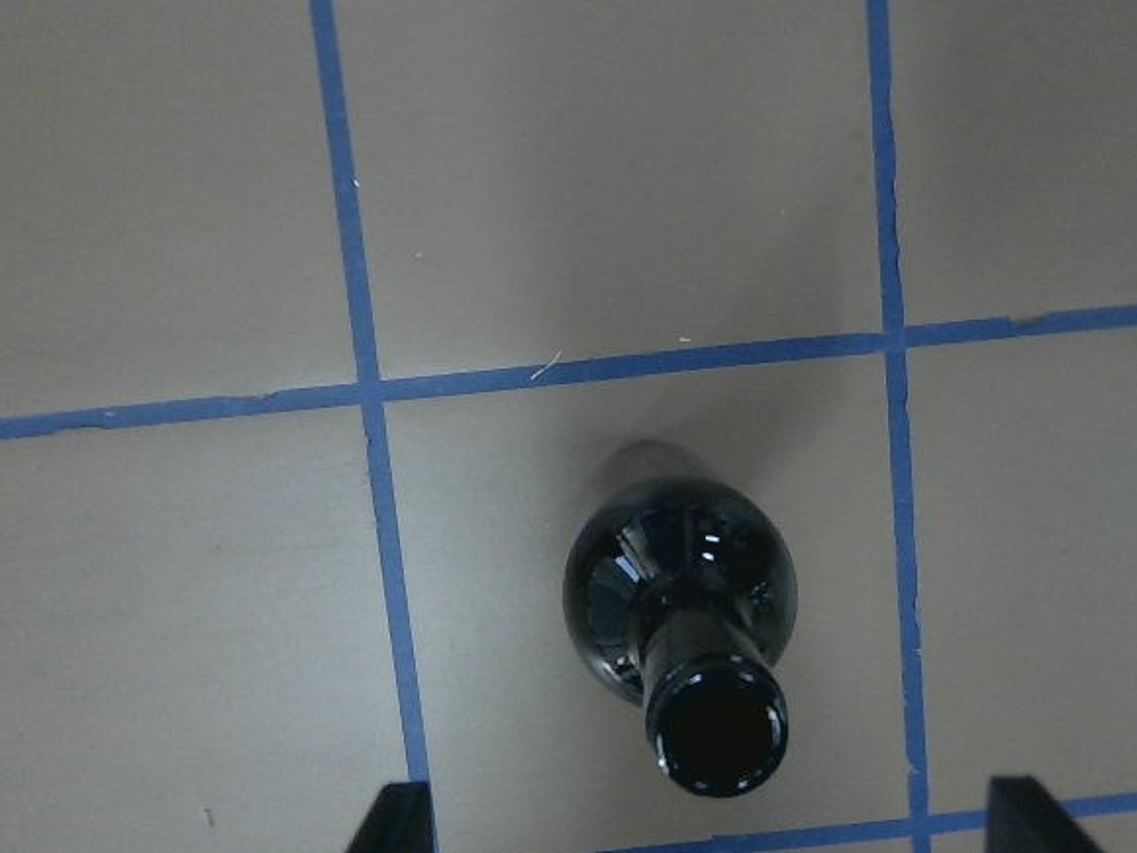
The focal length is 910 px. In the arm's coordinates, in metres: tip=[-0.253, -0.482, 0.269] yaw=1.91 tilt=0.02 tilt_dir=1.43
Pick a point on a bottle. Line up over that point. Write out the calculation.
Bottle: pixel (681, 587)
Where the gripper would land: (692, 750)
Offset right in the picture ≈ 0.002 m
Offset up in the picture ≈ 0.017 m
Picture right, in the arm's axes = (cos(yaw), sin(yaw)) = (cos(1.91), sin(1.91)) = (-0.333, 0.943)
Picture up, in the arm's axes = (-sin(yaw), cos(yaw)) = (-0.943, -0.333)
Move = offset right × picture right + offset up × picture up = 0.002 × (-0.333, 0.943) + 0.017 × (-0.943, -0.333) = (-0.017, -0.004) m
Goal = tip + move = (-0.253, -0.482) + (-0.017, -0.004) = (-0.270, -0.486) m
Distance to move = √((-0.017)² + (-0.004)²) = 0.017 m
Lined up already (within 0.02 m)? 0.017 < 0.02, so yes
